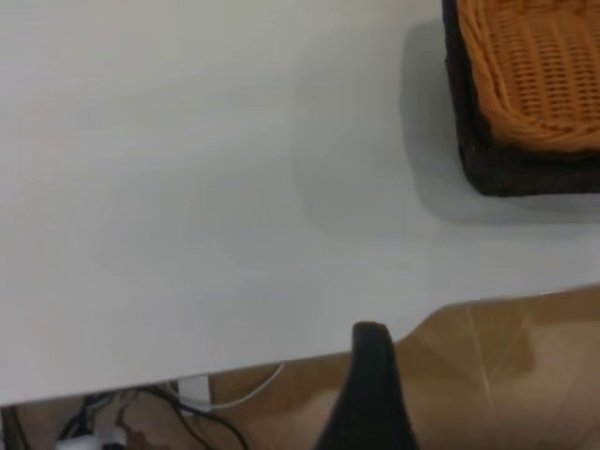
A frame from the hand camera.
From the camera's viewpoint, is the spot at 437,352 closer in than the spot at 550,136?
Answer:
no
From the camera's viewpoint, is the spot at 585,79 closer in than the spot at 496,158?
Answer:
no
From the camera's viewpoint, is the spot at 349,151 closer in than the spot at 503,151?
Answer:
no
